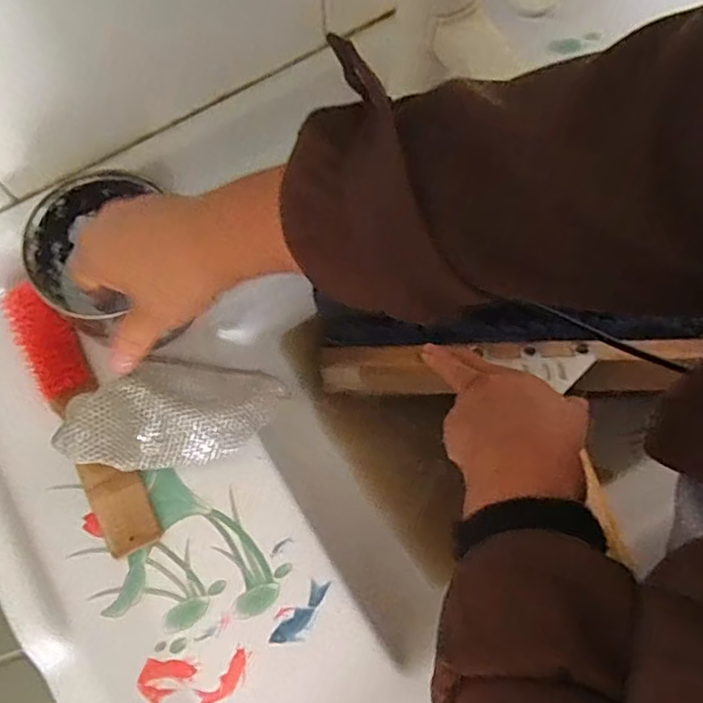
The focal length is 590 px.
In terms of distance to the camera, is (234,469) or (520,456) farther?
(234,469)

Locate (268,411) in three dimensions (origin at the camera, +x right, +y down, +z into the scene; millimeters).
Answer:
(-57, 41, 397)

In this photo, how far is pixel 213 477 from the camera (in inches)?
15.59

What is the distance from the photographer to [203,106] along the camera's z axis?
436mm

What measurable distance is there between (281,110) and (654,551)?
0.40 meters

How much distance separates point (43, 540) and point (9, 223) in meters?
0.22

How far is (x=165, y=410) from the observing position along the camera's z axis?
1.222 ft

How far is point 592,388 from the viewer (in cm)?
50.7

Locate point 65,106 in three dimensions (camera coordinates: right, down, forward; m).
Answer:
(-0.187, -0.159, 0.387)

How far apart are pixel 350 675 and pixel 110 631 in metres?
0.15

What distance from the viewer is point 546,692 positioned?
235 millimetres

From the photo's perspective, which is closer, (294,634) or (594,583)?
(594,583)

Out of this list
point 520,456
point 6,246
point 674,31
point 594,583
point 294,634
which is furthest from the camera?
point 6,246

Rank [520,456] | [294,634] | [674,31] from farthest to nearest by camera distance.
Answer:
1. [294,634]
2. [520,456]
3. [674,31]

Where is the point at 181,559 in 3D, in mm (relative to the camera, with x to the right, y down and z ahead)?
(-112, 137, 378)

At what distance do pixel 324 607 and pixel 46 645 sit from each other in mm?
170

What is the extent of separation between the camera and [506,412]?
36.2cm

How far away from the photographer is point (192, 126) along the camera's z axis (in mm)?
441

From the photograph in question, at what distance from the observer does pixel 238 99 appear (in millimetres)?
443

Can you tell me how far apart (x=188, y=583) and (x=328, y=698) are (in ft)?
0.37

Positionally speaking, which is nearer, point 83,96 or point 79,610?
point 79,610

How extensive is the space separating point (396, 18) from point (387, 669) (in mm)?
438

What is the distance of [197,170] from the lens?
45.4cm
